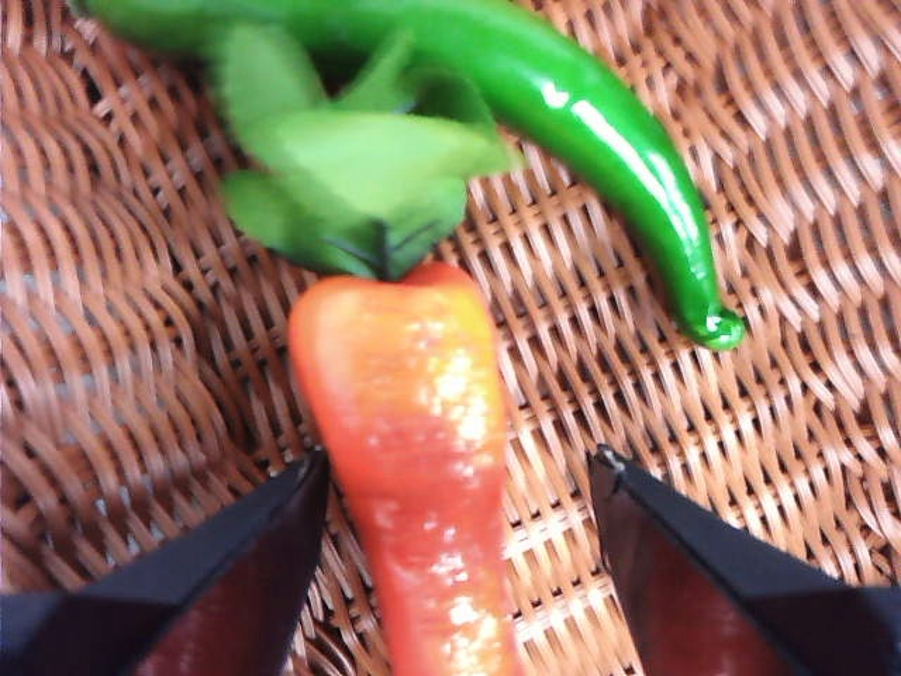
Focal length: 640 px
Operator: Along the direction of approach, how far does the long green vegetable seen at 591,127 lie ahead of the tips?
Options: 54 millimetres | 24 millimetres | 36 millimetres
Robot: 36 millimetres
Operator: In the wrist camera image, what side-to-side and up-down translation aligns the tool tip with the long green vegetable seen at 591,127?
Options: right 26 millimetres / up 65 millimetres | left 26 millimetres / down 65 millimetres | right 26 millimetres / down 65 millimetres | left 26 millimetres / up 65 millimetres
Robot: right 26 millimetres / up 65 millimetres
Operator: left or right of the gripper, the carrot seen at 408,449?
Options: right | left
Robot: left
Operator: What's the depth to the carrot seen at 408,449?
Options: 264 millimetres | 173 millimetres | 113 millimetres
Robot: 113 millimetres
